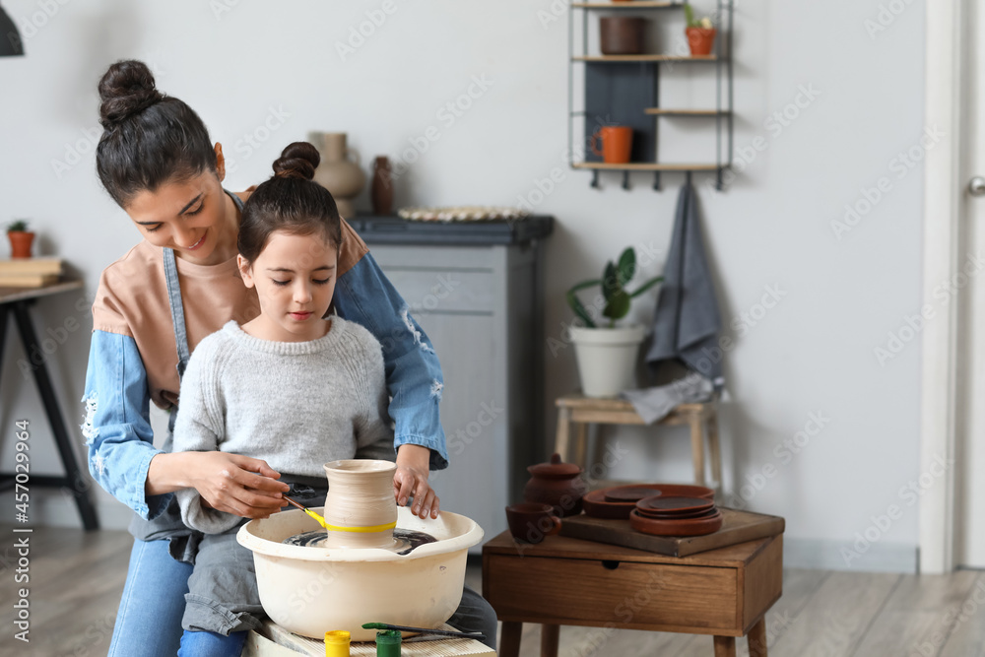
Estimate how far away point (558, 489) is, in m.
4.814
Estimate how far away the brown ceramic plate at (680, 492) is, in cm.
480.2
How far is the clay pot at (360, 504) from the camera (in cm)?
422.1
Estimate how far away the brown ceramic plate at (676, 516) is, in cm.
464.7
